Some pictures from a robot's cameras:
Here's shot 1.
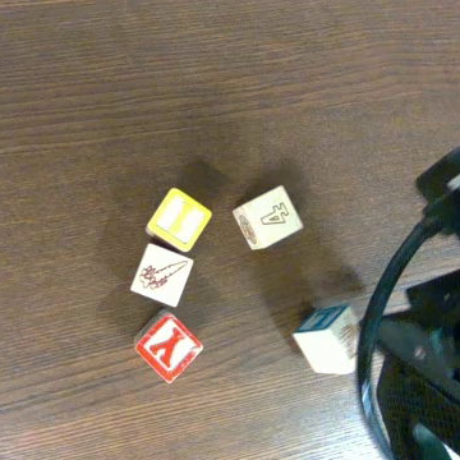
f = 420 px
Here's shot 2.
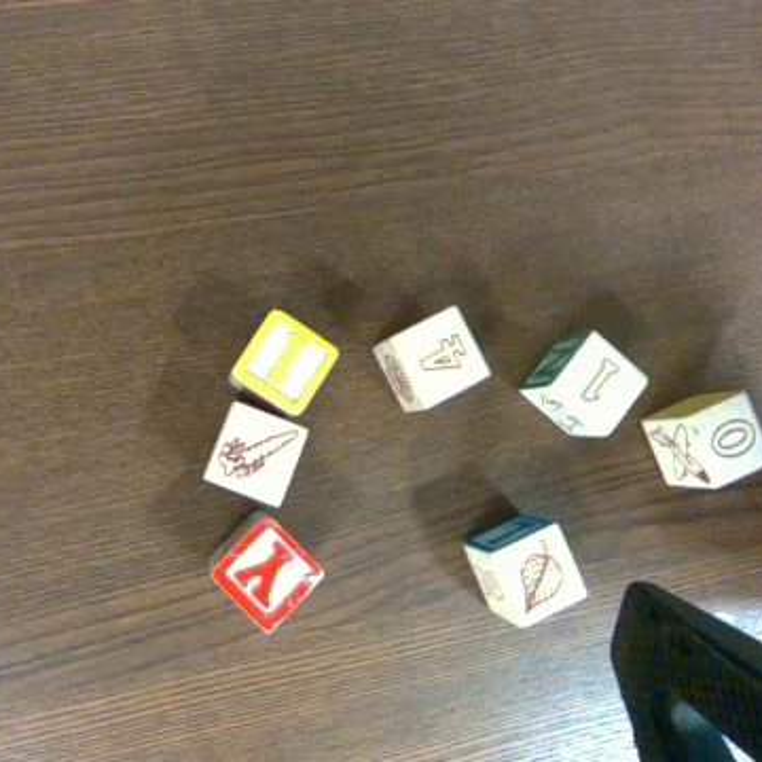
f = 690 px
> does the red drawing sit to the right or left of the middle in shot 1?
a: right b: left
b
